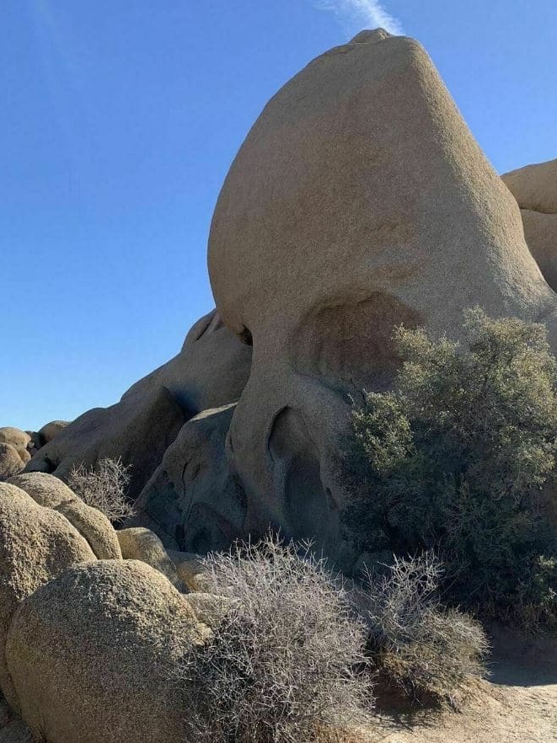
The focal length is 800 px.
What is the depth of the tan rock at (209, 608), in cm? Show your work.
Endpoints: (187, 602), (230, 602)
Physical size: about 29.3 cm
Size in pixels = 230 - 187 = 43 px
Distance from the camera = focal length * physical size / size in pixels = 800 * 29.3 / 43 = 545.1 cm
